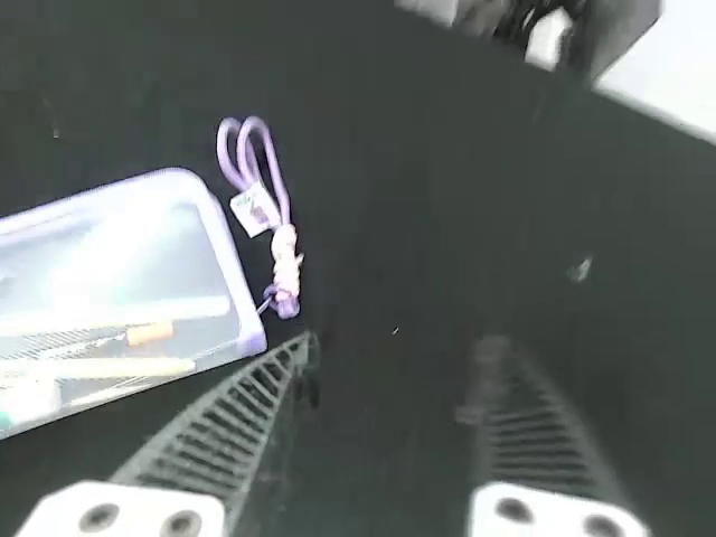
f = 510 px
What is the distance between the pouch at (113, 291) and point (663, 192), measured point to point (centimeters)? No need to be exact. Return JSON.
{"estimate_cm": 43}
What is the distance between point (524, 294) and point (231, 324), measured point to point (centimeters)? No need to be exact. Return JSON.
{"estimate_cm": 21}
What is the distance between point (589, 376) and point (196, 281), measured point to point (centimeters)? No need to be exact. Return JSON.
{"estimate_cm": 28}
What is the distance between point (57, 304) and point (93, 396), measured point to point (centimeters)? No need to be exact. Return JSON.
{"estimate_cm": 6}
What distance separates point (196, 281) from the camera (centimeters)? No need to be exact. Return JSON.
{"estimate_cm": 33}
